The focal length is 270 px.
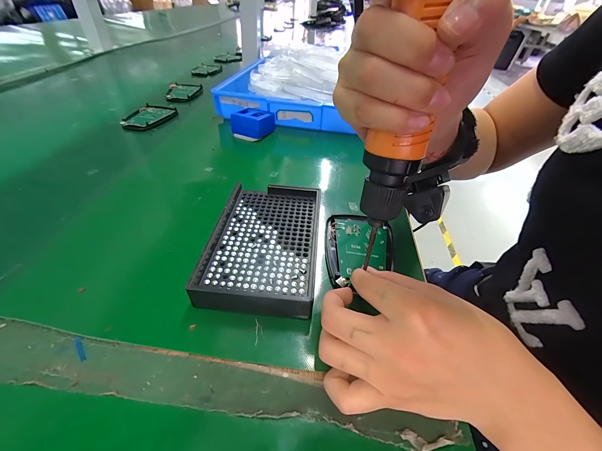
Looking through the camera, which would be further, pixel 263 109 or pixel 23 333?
pixel 263 109

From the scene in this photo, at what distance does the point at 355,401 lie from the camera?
0.478 ft

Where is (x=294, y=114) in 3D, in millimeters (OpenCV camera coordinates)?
(-10, -183, 440)

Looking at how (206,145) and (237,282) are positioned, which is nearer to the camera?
(237,282)

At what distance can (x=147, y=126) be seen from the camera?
43.3cm

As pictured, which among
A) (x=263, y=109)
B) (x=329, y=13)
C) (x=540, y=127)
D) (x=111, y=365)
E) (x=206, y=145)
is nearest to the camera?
(x=111, y=365)

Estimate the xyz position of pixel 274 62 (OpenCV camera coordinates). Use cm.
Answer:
(-5.6, -34.4, 56.7)

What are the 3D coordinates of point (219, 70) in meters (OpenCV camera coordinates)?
(-0.225, -0.426, 0.737)

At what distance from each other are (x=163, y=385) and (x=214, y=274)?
7.6 cm

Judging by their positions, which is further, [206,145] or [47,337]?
[206,145]

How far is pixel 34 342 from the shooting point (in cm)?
17.9

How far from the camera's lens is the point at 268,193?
0.948 feet

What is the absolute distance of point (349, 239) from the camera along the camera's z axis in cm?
25.3

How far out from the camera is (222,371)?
17.0 centimetres

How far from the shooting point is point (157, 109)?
0.478 meters

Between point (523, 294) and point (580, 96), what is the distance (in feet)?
0.498

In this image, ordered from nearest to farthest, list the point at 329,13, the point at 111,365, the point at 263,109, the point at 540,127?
the point at 111,365 < the point at 540,127 < the point at 263,109 < the point at 329,13

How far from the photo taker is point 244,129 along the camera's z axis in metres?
0.408

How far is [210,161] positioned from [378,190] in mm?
426

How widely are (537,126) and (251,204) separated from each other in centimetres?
29.6

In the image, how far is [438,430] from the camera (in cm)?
14.9

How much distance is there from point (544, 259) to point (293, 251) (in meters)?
0.197

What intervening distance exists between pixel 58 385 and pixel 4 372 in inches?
1.48
